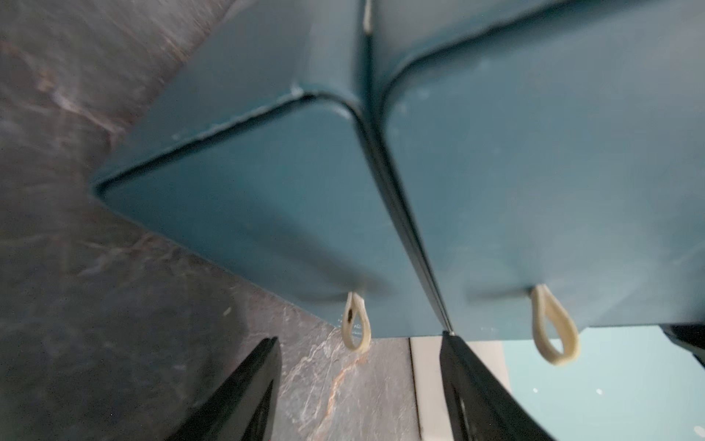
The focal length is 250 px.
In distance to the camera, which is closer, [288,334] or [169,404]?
[169,404]

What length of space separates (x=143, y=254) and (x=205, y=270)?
0.79 inches

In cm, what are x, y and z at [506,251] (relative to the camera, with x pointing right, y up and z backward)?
(4.3, -1.0, -7.0)

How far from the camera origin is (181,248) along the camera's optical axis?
0.082 metres

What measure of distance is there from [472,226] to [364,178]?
0.098 feet

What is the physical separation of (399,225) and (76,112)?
0.293ft

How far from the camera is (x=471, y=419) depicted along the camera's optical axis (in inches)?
2.64

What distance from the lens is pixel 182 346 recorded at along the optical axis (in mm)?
78

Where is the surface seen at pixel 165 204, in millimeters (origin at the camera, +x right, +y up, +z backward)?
(-48, 2, -62)

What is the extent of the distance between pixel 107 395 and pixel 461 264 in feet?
0.327

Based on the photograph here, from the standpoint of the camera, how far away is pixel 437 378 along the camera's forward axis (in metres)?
0.358

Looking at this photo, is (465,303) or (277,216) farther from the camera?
(465,303)

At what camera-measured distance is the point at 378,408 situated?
0.225 m

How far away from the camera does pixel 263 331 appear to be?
0.363ft

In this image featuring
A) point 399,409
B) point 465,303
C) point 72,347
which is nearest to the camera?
point 72,347

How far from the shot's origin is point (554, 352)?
0.263 feet

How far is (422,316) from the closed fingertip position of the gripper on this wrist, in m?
0.049

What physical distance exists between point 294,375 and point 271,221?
0.097 m

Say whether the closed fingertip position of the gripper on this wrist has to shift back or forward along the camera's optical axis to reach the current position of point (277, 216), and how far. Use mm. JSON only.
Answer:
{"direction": "back", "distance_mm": 32}

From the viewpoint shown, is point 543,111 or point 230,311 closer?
point 543,111

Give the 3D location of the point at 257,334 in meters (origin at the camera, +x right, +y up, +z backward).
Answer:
(-0.043, -0.049, -0.107)

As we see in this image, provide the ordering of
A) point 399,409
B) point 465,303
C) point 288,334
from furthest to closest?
point 399,409, point 288,334, point 465,303

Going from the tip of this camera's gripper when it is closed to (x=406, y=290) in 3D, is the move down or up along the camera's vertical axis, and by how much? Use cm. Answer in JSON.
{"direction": "up", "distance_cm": 2.1}

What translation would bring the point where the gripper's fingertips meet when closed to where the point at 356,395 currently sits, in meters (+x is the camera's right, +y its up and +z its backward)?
(0.000, -0.080, -0.093)

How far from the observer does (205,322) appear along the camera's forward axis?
86mm

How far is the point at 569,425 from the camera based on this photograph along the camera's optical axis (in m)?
0.502

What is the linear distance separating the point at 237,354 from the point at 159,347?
30 millimetres
